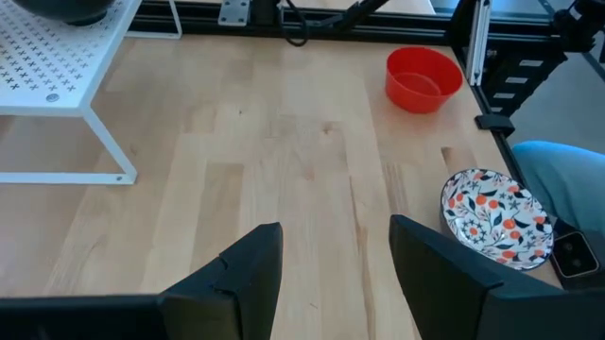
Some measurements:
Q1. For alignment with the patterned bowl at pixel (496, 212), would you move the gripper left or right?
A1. I'm going with right.

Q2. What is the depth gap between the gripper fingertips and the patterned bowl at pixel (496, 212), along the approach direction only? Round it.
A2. 9 inches.

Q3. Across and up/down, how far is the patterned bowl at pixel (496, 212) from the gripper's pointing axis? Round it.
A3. It's 9 inches right and 5 inches down in the gripper's frame.

